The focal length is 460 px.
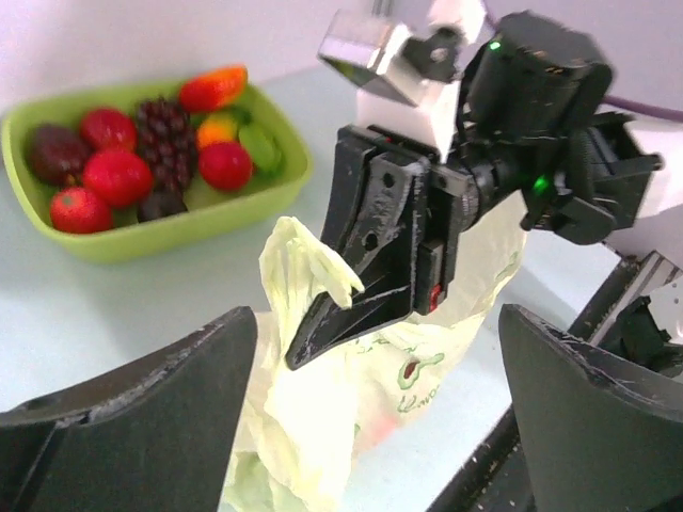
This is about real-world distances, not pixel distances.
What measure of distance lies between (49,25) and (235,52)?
28.5cm

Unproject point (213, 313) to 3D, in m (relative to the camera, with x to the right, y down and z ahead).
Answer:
(-0.156, 0.071, 0.584)

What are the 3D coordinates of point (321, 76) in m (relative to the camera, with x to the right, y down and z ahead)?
(-0.038, -0.371, 0.953)

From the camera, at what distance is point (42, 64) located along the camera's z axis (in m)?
0.628

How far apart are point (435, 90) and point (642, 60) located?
26.27 inches

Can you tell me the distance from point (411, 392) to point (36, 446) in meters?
0.397

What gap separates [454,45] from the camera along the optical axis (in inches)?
7.68

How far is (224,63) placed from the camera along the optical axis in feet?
2.673

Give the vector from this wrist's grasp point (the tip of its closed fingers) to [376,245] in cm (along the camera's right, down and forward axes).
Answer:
(0.7, -2.4, 8.6)

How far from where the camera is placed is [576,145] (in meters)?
0.261

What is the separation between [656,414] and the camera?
0.061 m

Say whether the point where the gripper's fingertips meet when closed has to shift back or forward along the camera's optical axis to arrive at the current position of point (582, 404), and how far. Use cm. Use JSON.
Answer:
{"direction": "back", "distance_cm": 6.5}

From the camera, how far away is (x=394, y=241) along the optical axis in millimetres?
244

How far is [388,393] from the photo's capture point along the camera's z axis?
15.58 inches

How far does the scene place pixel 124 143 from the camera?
2.205 ft

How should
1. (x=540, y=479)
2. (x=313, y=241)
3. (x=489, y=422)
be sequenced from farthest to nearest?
1. (x=489, y=422)
2. (x=313, y=241)
3. (x=540, y=479)

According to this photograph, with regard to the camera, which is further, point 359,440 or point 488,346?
point 488,346

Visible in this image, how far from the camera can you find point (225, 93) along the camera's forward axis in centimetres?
72.6

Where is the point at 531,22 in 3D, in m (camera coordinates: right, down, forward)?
(0.106, -0.129, 0.245)

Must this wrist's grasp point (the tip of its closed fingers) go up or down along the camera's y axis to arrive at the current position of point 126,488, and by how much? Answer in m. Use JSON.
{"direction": "down", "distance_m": 0.019}

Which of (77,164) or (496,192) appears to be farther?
(77,164)

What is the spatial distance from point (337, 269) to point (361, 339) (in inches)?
4.51

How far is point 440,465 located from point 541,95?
0.428 metres

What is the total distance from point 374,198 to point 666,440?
182 millimetres

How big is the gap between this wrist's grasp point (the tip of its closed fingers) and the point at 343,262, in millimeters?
71

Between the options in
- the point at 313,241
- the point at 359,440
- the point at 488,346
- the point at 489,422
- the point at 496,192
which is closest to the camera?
the point at 313,241

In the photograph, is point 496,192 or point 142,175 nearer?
point 496,192
